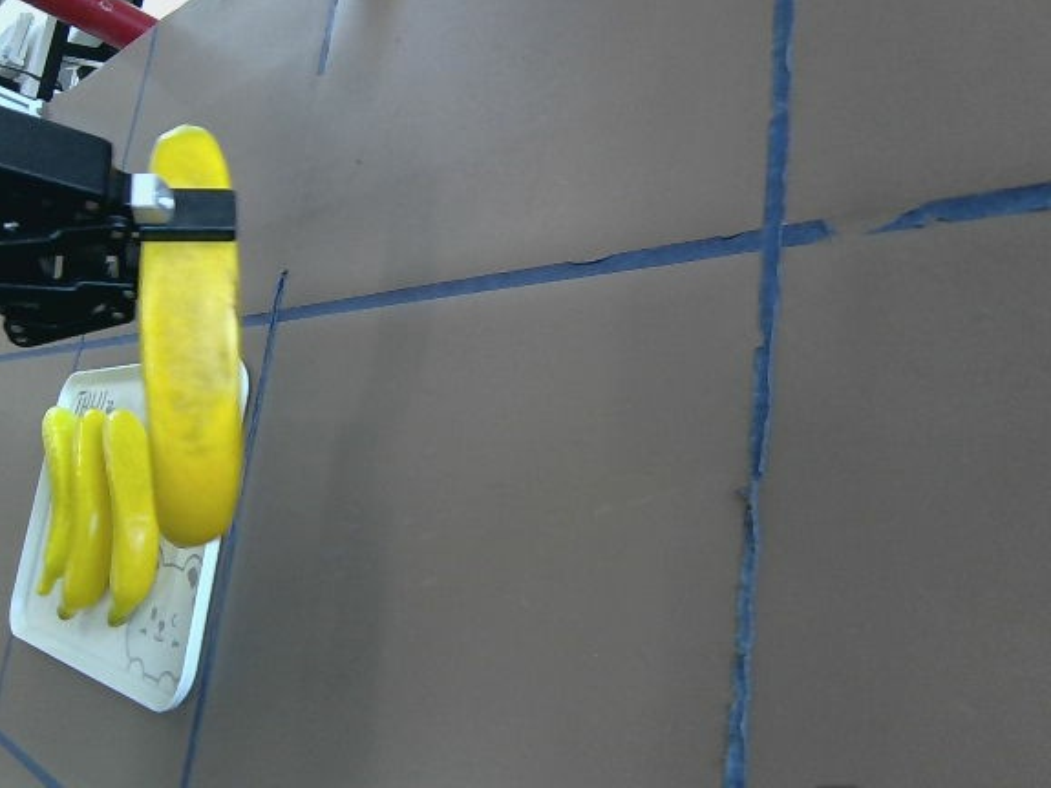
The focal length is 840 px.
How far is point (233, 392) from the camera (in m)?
0.34
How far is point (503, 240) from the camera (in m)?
0.48
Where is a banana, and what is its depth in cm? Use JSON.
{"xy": [127, 445], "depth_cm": 72.1}
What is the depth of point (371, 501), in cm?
51.1
